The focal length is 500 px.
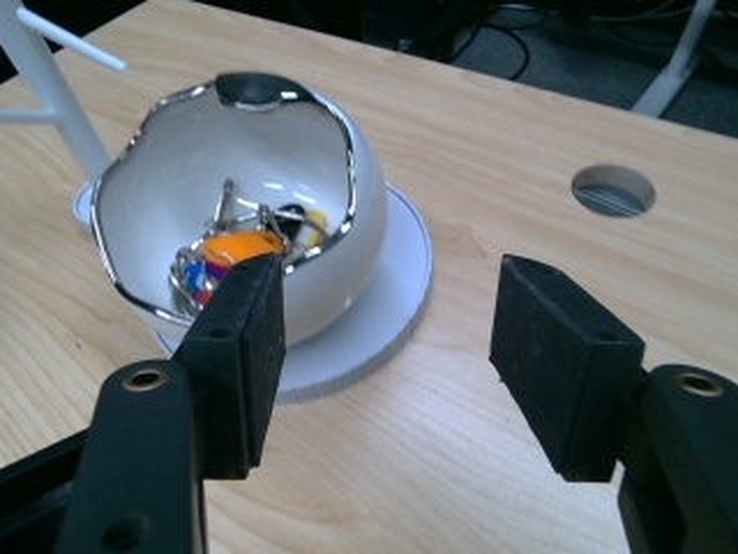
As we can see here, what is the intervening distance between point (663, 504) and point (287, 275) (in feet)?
0.466

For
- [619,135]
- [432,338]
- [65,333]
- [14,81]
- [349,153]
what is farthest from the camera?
[14,81]

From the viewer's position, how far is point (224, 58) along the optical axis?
0.470m

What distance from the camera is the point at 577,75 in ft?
5.041

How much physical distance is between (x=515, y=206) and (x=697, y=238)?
0.338 feet

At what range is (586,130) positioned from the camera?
362 millimetres

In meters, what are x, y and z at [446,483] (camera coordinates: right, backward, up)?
(0.034, -0.223, -0.091)

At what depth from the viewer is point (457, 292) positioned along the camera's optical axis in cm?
28.5

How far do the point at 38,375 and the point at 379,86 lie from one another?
0.324m

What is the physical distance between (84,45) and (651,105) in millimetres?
1472

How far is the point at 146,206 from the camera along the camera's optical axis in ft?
0.850

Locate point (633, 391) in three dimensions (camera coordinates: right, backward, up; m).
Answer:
(0.039, -0.076, -0.017)

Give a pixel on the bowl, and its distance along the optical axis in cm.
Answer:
(211, 151), 27.5 cm

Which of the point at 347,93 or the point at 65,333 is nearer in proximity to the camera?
the point at 65,333

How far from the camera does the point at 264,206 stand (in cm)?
28.1

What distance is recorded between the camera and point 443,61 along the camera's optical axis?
5.358 feet

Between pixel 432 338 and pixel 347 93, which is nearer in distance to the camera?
pixel 432 338

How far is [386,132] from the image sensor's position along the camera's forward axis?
380 millimetres
